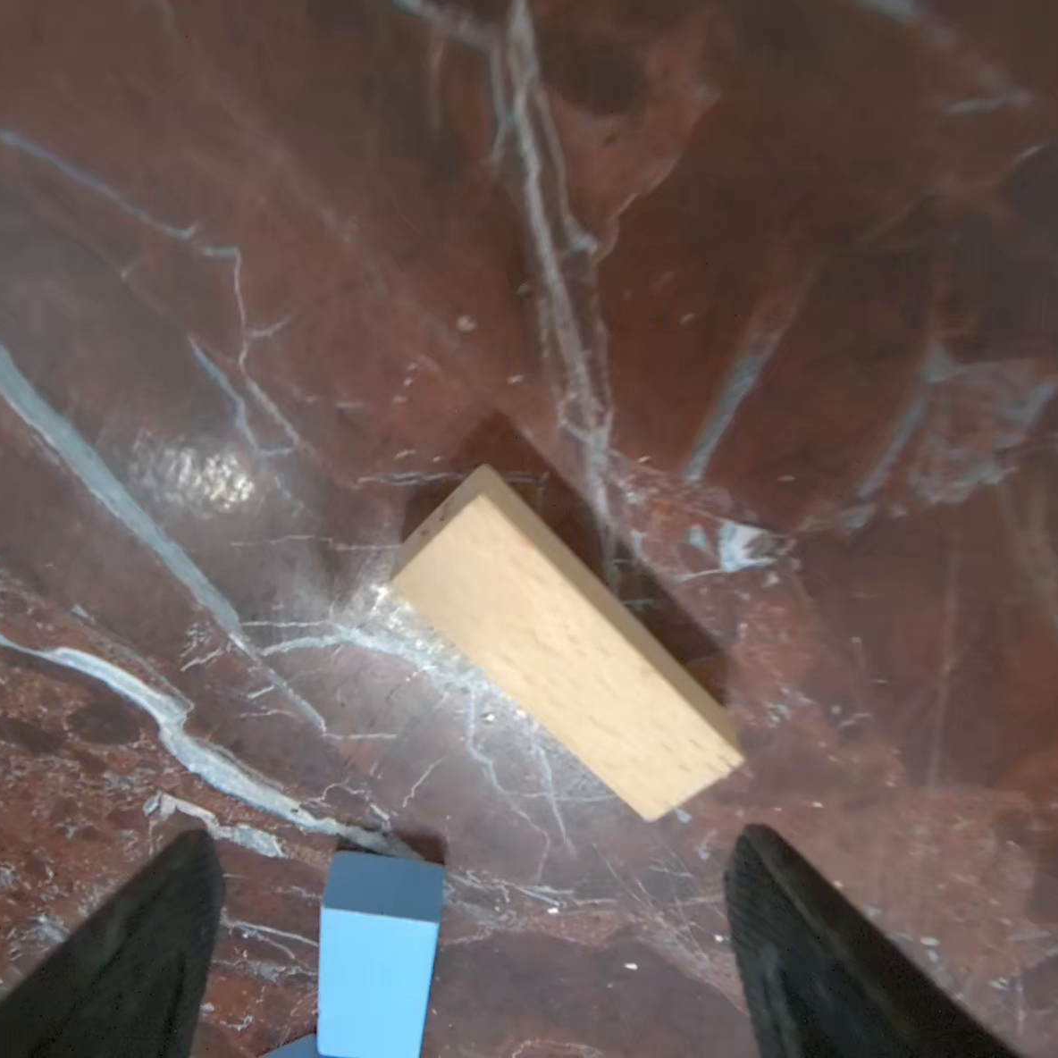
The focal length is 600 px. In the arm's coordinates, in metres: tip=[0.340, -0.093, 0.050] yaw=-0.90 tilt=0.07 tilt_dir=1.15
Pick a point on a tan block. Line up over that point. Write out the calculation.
Tan block: at (567, 640)
Where the gripper would land: (480, 681)
Gap right in the image ≈ 0.016 m
Gap up in the image ≈ 0.020 m
Image right, in the arm's axes = (cos(yaw), sin(yaw)) = (cos(-0.90), sin(-0.90)) = (0.622, -0.783)
Image up, in the arm's axes = (-sin(yaw), cos(yaw)) = (0.783, 0.622)
Move = gap right * image right + gap up * image up = 0.016 * (0.622, -0.783) + 0.020 * (0.783, 0.622) = (0.026, 0.000) m
Target = tip + move = (0.340, -0.093) + (0.026, 0.000) = (0.366, -0.093) m
Length of the move = sqrt(0.026^2 + 0.000^2) = 0.026 m
Lined up to begin with (within 0.02 m)? 0.026 >= 0.02, so no
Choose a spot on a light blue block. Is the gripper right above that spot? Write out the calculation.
Light blue block: at (381, 952)
Where the gripper would land: (480, 681)
Gap right in the image ≈ -0.024 m
Gap up in the image ≈ -0.068 m
Image right, in the arm's axes = (cos(yaw), sin(yaw)) = (cos(-0.90), sin(-0.90)) = (0.622, -0.783)
Image up, in the arm's axes = (-sin(yaw), cos(yaw)) = (0.783, 0.622)
Move = gap right * image right + gap up * image up = -0.024 * (0.622, -0.783) + (-0.068) * (0.783, 0.622) = (-0.068, -0.024) m
Target = tip + move = (0.340, -0.093) + (-0.068, -0.024) = (0.272, -0.117) m
Length of the move = sqrt((-0.068)^2 + (-0.024)^2) = 0.072 m
Lined up (within 0.02 m)? 0.072 >= 0.02, so no
